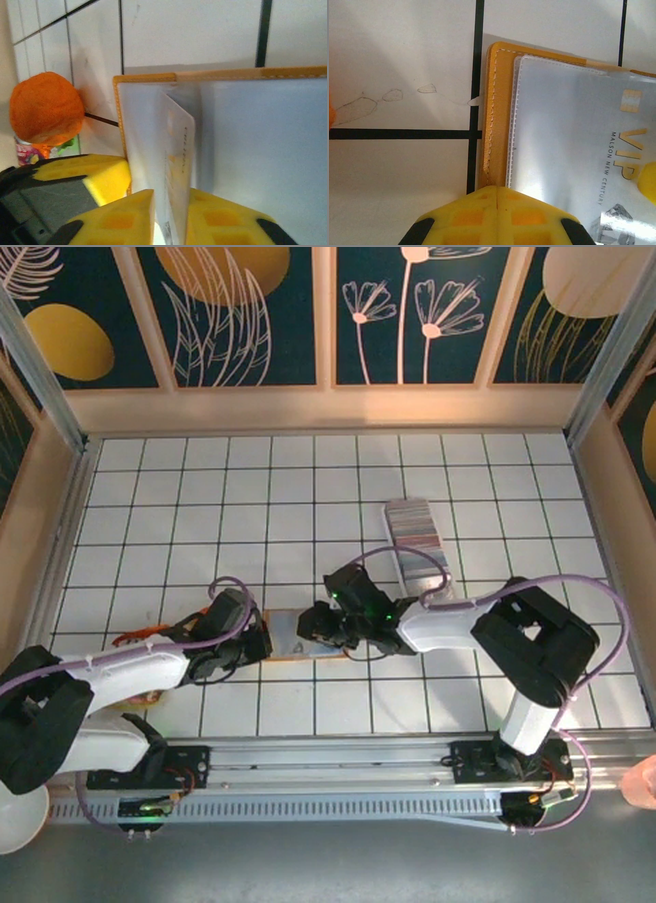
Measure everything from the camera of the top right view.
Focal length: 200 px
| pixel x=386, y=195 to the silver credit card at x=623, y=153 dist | 129 millimetres |
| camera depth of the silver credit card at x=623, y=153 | 122 millimetres |
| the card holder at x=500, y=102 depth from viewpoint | 90 millimetres |
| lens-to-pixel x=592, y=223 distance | 111 millimetres |
